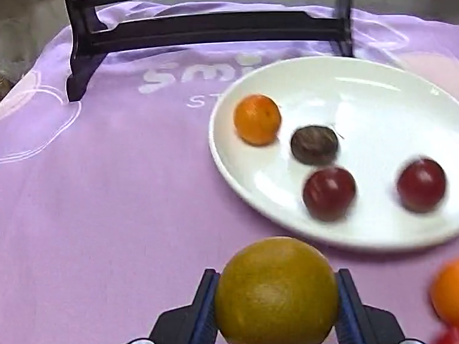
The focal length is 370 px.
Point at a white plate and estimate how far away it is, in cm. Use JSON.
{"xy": [401, 96], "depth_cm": 37.7}
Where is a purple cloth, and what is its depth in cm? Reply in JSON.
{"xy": [72, 215], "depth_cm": 27.2}
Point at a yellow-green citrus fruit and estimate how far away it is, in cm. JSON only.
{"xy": [276, 300], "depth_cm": 9.6}
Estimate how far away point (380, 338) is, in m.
0.081
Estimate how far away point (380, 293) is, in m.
0.236
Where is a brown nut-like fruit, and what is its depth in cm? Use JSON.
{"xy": [314, 145], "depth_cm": 30.2}
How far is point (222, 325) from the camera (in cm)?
10.0
